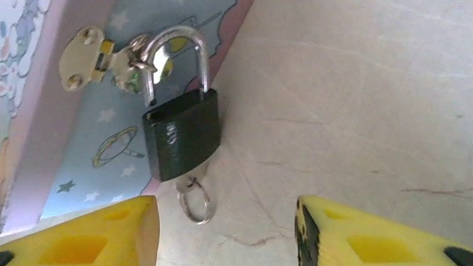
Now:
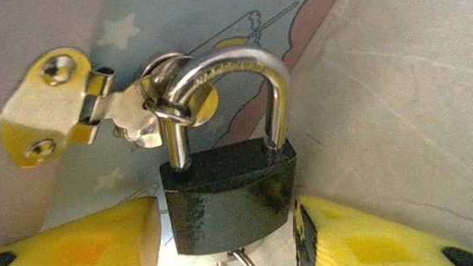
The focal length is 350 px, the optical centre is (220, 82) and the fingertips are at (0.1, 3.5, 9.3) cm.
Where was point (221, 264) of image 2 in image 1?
[183, 197]
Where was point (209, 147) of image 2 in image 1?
[170, 100]
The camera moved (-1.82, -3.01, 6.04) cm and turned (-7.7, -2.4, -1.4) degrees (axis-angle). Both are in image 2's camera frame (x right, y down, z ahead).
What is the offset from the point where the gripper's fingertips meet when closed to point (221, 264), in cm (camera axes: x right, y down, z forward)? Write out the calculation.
In image 1: (183, 197)
Lens distortion: small
Corrected for the turn = (183, 197) rotated by (7.7, 2.4, 1.4) degrees = (197, 146)
Parallax in y = 146 - 264 = -118 px
Pixels from centre = 146 - 82 = 64 px
Depth = (focal length * move down - pixels from centre * move ahead) / parallax = (350 * (-3.01) - 64 * 6.04) / (-118) = (-1053.5 - 386.56) / (-118) = -1440.06 / (-118) = 12.2 cm
Right of the camera = (x - centre x) * depth / focal length = (221 - 220) * 12.2 / 350 = 0.0 cm
Down from the camera = (y - centre y) * depth / focal length = (264 - 82) * 12.2 / 350 = 6.3 cm
Offset = (right, down, depth) - fingertips = (0.0, 6.3, 12.2) - (0.1, 3.5, 9.3) = (-0.1, 2.8, 2.9) cm
If I closed now, would that point be between the fingertips? no
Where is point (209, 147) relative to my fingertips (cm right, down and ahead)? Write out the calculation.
In image 1: (170, 100)
Lens distortion: small
Corrected for the turn = (170, 100) rotated by (7.7, 2.4, 1.4) degrees = (185, 52)
Parallax in y = 52 - 147 = -95 px
Pixels from centre = 52 - 82 = -30 px
Depth = (focal length * move down - pixels from centre * move ahead) / parallax = (350 * (-3.01) - (-30) * 6.04) / (-95) = (-1053.5 - (-181.2)) / (-95) = -872.3 / (-95) = 9.2 cm
Right of the camera = (x - centre x) * depth / focal length = (209 - 220) * 9.2 / 350 = -0.3 cm
Down from the camera = (y - centre y) * depth / focal length = (147 - 82) * 9.2 / 350 = 1.7 cm
Offset = (right, down, depth) - fingertips = (-0.3, 1.7, 9.2) - (0.1, 3.5, 9.3) = (-0.4, -1.8, -0.1) cm
If I closed now, would that point be between the fingertips? maybe
